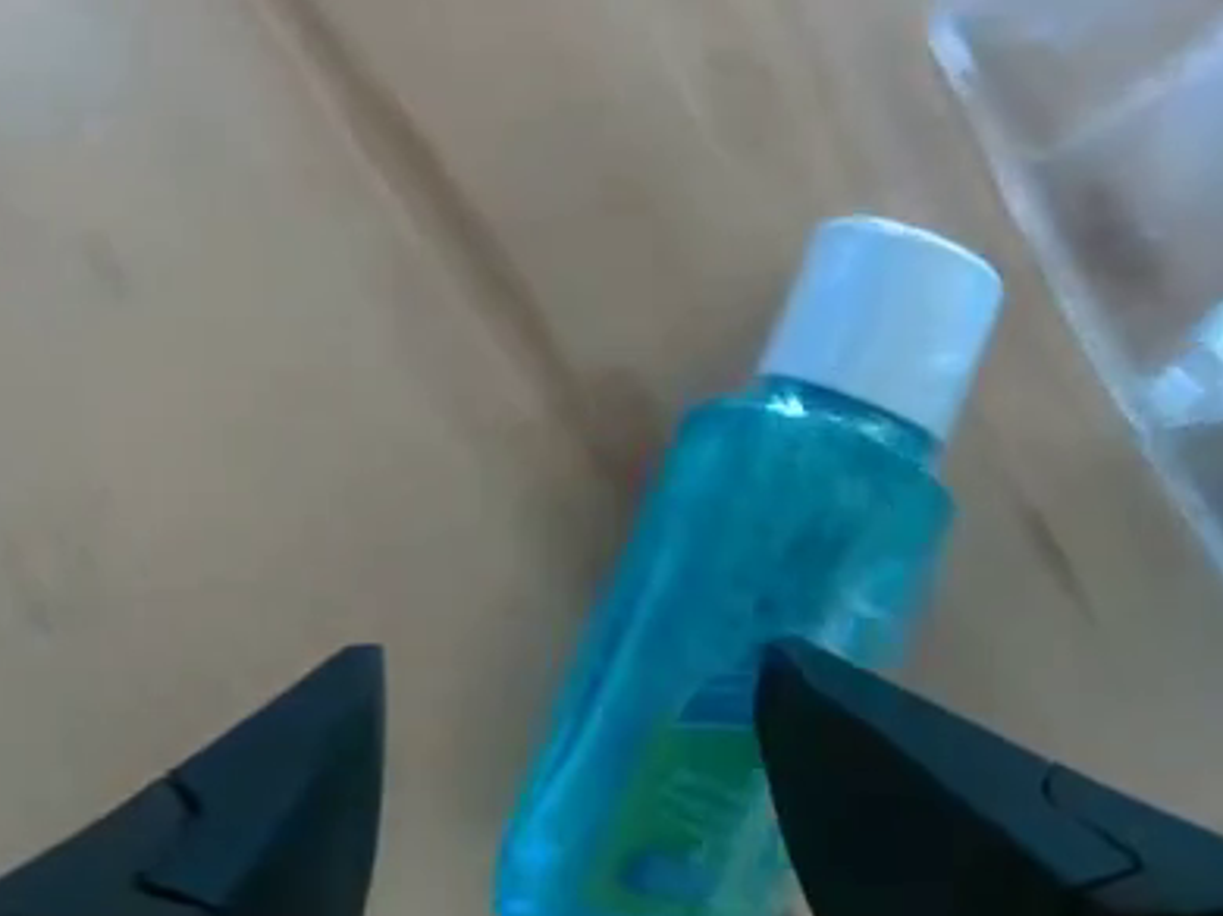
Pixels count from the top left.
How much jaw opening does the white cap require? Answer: For the white cap, the width is 0.02 meters.
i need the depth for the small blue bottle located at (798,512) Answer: From the lens, the small blue bottle located at (798,512) is about 0.11 meters away.
